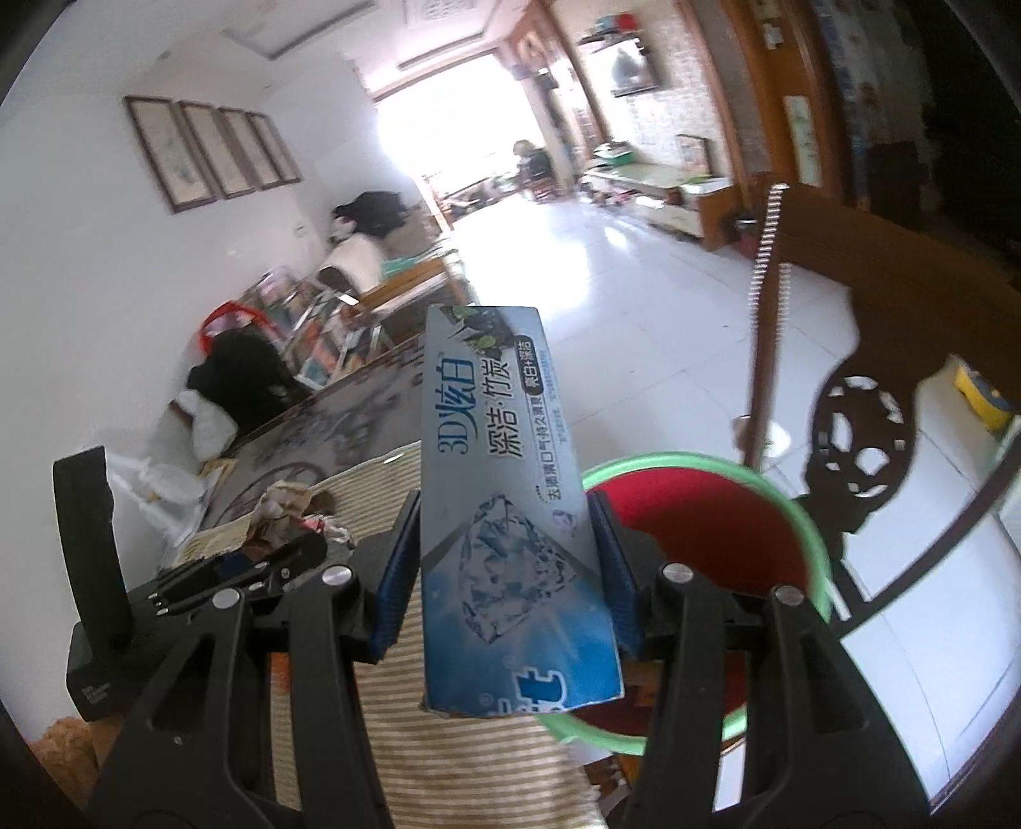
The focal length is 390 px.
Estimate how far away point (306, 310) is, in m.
1.704
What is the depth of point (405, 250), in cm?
309.8
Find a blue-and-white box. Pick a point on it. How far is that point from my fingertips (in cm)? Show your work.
Where the fingertips would meet: at (510, 508), depth: about 12.9 cm
Blue-and-white box: at (519, 631), depth: about 8.2 cm
Ahead = object depth - fingertip depth = 8.2 - 12.9 = -4.7 cm
Right of the fingertips: about 0.2 cm
Down from the fingertips: about 1.9 cm
Straight-line distance = sqrt(ahead^2 + right^2 + down^2) = sqrt((-4.7)^2 + 0.2^2 + 1.9^2) = 5.1 cm
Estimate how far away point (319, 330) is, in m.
1.607
